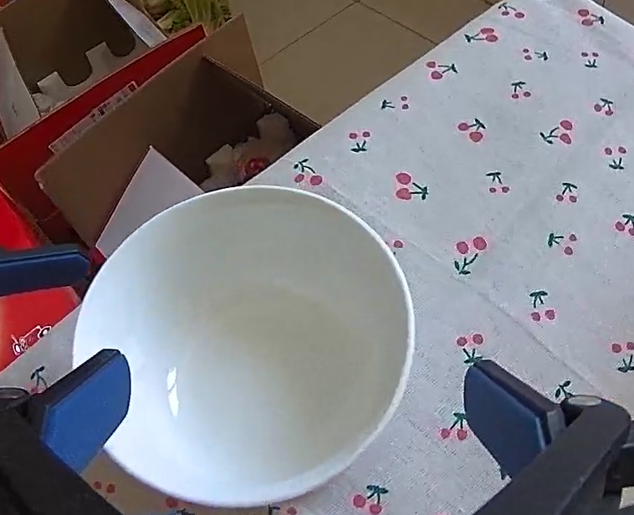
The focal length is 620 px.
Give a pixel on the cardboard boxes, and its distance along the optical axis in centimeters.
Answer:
(152, 115), 66.0 centimeters

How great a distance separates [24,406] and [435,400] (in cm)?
15.5

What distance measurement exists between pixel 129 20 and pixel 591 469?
0.82 m

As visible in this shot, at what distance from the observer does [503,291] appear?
23.7cm

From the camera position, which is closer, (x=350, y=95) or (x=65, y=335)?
(x=65, y=335)

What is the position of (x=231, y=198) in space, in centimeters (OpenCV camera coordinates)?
(-3.0, -2.0, 21.5)

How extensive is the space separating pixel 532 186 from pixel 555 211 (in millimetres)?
16

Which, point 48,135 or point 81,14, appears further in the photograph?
point 81,14

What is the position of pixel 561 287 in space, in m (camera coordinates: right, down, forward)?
(0.097, 0.013, 0.234)

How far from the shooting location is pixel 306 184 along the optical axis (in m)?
0.28

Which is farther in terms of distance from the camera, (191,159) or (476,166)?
(191,159)

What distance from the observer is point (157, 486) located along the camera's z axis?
16.3 centimetres

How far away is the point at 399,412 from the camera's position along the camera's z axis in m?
0.22

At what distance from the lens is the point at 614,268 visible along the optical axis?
0.23 m

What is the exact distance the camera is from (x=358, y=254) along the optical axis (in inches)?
7.97

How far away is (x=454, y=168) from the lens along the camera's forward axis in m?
0.27

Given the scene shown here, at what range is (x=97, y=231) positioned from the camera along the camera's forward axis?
27.01 inches

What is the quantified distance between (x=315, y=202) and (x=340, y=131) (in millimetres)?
93
